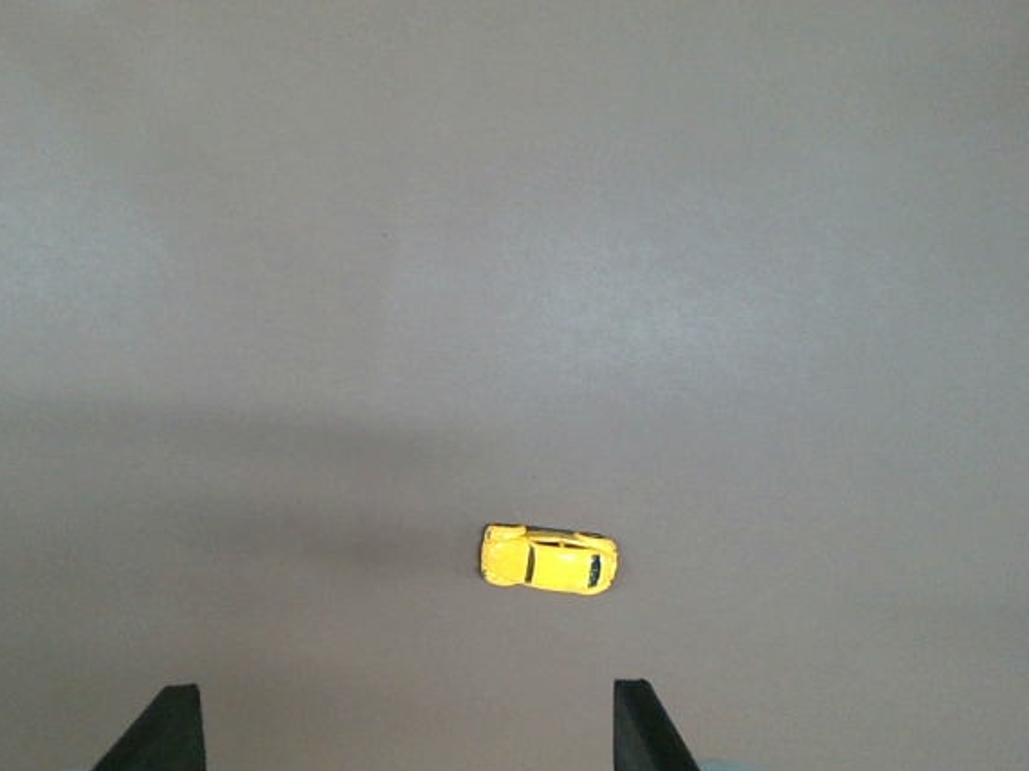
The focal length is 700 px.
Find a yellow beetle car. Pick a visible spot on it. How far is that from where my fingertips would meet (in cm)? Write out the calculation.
Where the fingertips would meet: pixel (410, 689), depth ≈ 16.4 cm
Yellow beetle car: pixel (554, 559), depth ≈ 54.0 cm
Forward = object depth - fingertip depth = 54.0 - 16.4 = 37.6 cm
Right of the fingertips ≈ 8.6 cm
Down from the fingertips ≈ 3.6 cm
Straight-line distance = √(forward² + right² + down²) = √(37.6² + 8.6² + 3.6²) = 38.7 cm
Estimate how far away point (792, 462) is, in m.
0.551
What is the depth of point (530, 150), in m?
0.540
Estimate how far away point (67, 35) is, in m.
0.555
